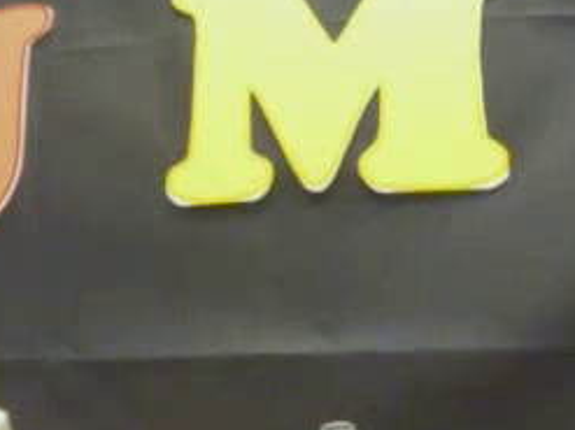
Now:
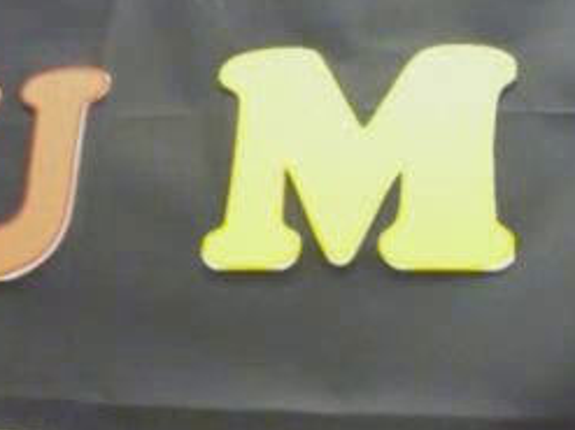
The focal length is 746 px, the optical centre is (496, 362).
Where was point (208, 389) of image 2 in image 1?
[186, 337]
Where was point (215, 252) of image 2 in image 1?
[180, 187]
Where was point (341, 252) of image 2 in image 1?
[317, 177]
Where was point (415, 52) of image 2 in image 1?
out of view
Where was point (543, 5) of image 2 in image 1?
out of view
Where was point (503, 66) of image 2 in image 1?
out of view
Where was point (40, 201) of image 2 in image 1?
out of view
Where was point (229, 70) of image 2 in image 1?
out of view
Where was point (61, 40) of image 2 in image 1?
out of view
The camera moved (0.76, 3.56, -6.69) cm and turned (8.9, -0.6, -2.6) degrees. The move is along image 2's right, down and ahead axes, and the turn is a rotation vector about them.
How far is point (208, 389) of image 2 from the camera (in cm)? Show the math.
Match in image 1: (186, 337)
Lens distortion: too large to triangulate
Depth by eye ~ 81.4 cm
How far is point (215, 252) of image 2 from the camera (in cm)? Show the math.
Match in image 1: (180, 187)
Lens distortion: too large to triangulate
Depth by eye ~ 81.3 cm
